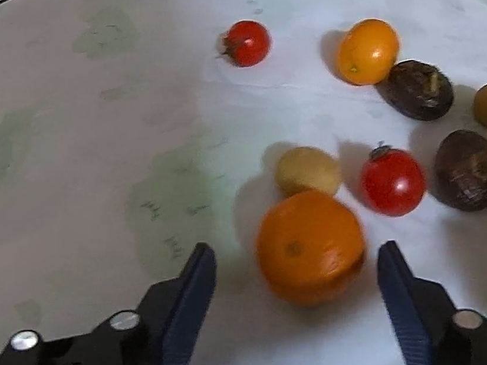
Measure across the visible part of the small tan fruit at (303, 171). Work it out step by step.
Actual size ~ 2.8 cm
Opposite edges: (273, 172), (340, 171)
Apparent size = sqrt((340 - 273)**2 + (172 - 171)**2) = 67 px
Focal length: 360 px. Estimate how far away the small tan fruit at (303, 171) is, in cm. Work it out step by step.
Depth = focal length * actual size / apparent size = 360 * 2.8 / 67 = 15.0 cm
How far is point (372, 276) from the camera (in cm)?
13.9
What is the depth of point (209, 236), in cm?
14.1
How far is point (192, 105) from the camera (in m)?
0.184
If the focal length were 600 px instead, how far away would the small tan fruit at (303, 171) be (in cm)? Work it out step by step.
Depth = focal length * actual size / apparent size = 600 * 2.8 / 67 = 25.1 cm
